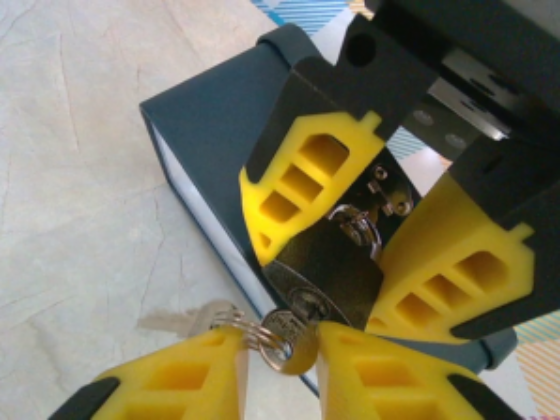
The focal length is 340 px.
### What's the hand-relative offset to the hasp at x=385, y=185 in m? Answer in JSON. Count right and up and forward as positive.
{"right_m": 0.040, "up_m": 0.023, "forward_m": 0.056}

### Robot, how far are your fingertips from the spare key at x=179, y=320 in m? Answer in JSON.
{"answer_m": 0.137}

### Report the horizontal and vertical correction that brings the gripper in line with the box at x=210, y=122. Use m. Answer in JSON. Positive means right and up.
{"right_m": -0.028, "up_m": 0.044}

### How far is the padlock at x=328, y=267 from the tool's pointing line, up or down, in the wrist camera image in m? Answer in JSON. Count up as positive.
{"up_m": 0.013}

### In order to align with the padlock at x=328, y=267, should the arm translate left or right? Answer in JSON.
{"answer": "right"}

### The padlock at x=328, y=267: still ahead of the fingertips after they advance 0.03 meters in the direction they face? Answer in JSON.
{"answer": false}

